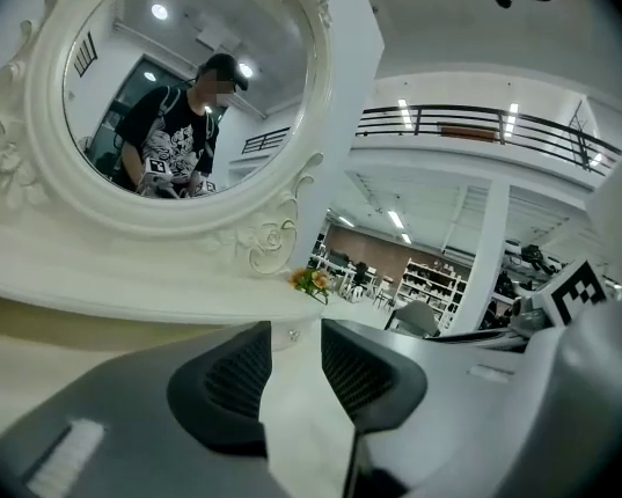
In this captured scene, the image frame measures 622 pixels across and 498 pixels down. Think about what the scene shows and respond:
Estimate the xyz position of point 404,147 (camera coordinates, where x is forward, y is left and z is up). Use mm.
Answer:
(2095, -1354, 1410)

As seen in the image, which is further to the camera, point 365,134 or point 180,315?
point 365,134

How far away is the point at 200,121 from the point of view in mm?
202

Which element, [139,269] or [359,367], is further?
[139,269]

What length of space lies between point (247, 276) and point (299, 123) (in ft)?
1.141

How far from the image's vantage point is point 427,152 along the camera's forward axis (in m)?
1.925

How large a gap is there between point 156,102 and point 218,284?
0.983ft

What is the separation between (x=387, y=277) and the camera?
4529mm

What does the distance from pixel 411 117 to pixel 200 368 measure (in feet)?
11.778

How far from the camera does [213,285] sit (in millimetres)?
256

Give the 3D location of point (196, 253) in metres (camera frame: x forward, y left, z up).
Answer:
(0.255, 0.189, -0.009)

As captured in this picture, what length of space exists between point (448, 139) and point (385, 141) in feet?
2.976

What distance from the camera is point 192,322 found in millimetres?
165

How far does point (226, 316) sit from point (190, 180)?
0.685ft

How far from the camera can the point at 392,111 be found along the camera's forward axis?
2450 millimetres

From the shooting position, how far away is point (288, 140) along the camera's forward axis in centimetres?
31.5

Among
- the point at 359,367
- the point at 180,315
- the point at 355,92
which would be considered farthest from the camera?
the point at 355,92

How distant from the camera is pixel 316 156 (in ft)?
1.186

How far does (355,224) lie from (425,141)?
2.743 meters

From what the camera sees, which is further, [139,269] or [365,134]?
[365,134]

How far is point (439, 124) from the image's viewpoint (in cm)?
200.5

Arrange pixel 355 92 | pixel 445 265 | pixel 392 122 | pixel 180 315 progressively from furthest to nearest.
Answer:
pixel 445 265, pixel 392 122, pixel 355 92, pixel 180 315

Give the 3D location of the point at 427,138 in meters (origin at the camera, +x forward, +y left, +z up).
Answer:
(1.872, -1.615, 1.462)
